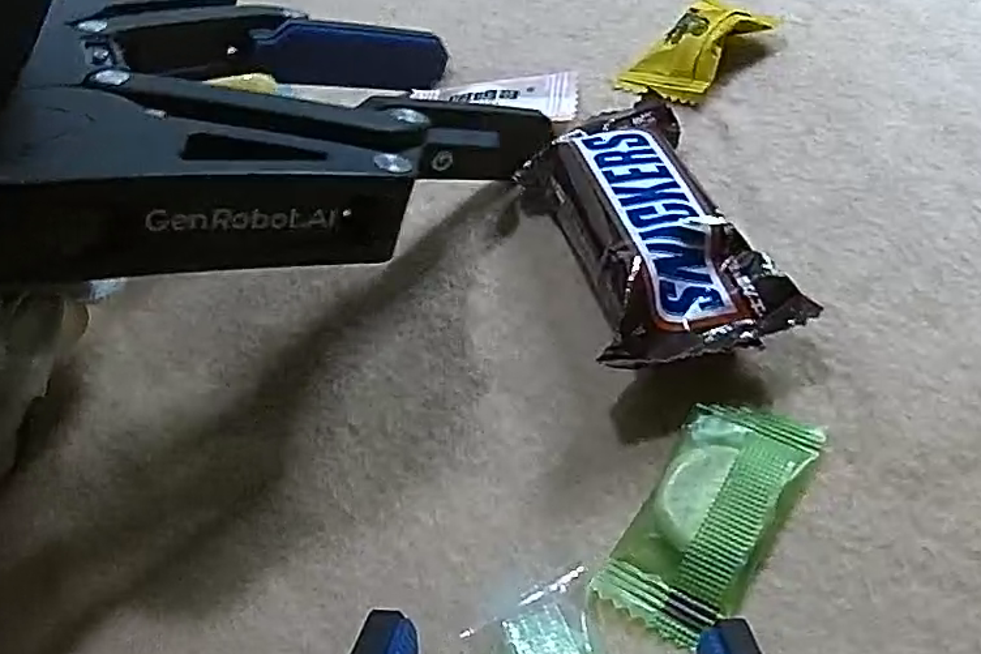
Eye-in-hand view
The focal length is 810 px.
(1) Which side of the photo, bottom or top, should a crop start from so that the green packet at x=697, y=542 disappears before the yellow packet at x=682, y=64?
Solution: Bottom
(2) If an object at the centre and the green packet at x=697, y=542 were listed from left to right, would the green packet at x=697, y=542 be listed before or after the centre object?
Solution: After
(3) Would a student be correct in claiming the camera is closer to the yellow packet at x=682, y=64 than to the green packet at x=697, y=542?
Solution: No
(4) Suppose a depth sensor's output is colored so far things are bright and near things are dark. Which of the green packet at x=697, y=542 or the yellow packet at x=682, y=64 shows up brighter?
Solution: The yellow packet
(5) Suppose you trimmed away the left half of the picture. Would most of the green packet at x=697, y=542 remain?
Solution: Yes
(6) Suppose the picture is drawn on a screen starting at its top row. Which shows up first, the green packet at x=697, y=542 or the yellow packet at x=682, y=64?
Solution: The yellow packet
